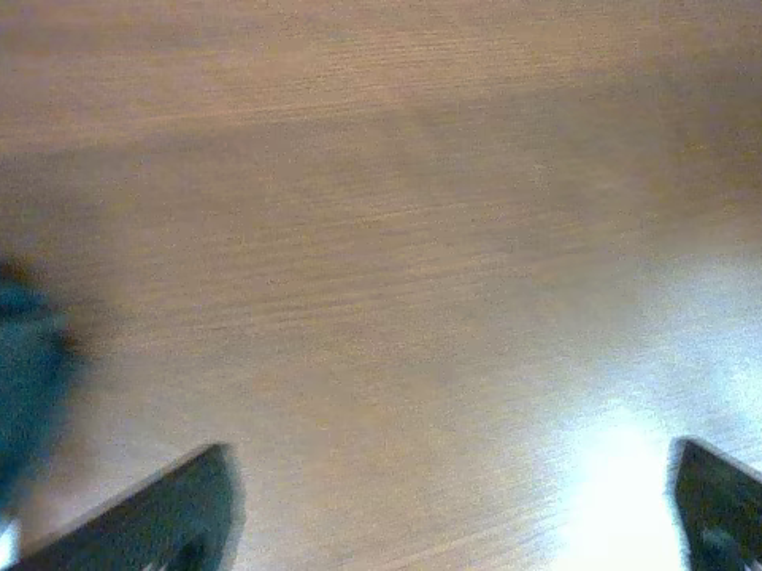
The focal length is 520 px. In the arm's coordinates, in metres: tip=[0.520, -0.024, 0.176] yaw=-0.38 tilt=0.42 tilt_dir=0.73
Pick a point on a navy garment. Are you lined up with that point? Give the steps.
Navy garment: at (8, 357)
Where the gripper would land: (386, 320)
Gap right in the image ≈ -0.169 m
Gap up in the image ≈ -0.011 m
Image right, in the arm's axes = (cos(yaw), sin(yaw)) = (cos(-0.38), sin(-0.38)) = (0.929, -0.371)
Image up, in the arm's axes = (-sin(yaw), cos(yaw)) = (0.371, 0.929)
Move = gap right * image right + gap up * image up = -0.169 * (0.929, -0.371) + (-0.011) * (0.371, 0.929) = (-0.161, 0.052) m
Target = tip + move = (0.520, -0.024) + (-0.161, 0.052) = (0.359, 0.028) m
Distance to move = sqrt((-0.161)^2 + 0.052^2) = 0.169 m
Lined up (within 0.02 m)? 0.169 >= 0.02, so no
